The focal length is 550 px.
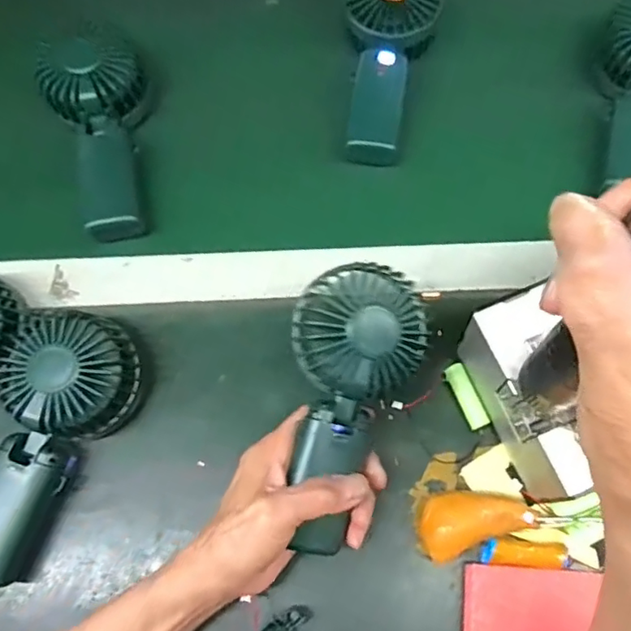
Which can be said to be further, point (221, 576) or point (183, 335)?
point (183, 335)

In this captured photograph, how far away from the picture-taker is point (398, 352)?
0.339 meters

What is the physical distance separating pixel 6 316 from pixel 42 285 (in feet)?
0.138

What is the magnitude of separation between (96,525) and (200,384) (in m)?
0.121

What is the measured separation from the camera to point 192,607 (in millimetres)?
315

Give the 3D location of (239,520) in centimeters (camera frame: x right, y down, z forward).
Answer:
(-4.2, 11.7, 30.6)

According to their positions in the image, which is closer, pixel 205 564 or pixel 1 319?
pixel 205 564

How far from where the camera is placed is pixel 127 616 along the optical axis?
0.311m

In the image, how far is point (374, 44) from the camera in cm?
48.5

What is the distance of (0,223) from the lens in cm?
134.6

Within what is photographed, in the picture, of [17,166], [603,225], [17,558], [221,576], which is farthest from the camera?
[17,166]

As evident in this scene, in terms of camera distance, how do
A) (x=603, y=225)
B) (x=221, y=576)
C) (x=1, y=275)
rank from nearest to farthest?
(x=603, y=225)
(x=221, y=576)
(x=1, y=275)

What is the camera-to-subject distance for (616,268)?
132mm

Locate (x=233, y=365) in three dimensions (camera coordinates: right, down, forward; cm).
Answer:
(-5.8, 3.8, 41.1)

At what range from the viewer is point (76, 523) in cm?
39.0

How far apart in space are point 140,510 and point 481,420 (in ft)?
0.818

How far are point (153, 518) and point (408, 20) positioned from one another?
0.441m

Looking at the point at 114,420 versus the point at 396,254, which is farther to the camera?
the point at 396,254

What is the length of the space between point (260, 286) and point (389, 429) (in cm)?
15.1

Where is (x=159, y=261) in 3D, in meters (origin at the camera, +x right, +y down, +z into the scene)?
(-0.118, -0.038, 0.450)

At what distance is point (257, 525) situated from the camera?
0.996 ft

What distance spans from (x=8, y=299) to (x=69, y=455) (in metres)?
0.120

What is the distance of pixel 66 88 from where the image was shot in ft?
1.589
